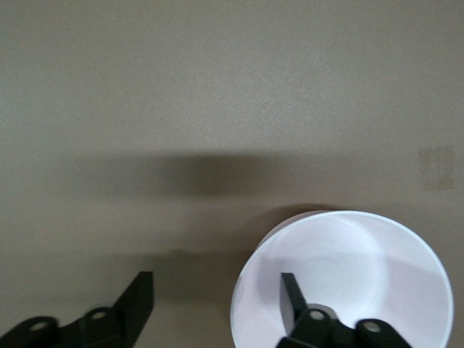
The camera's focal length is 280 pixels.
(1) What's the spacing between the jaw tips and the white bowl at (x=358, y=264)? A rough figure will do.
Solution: 10 centimetres.
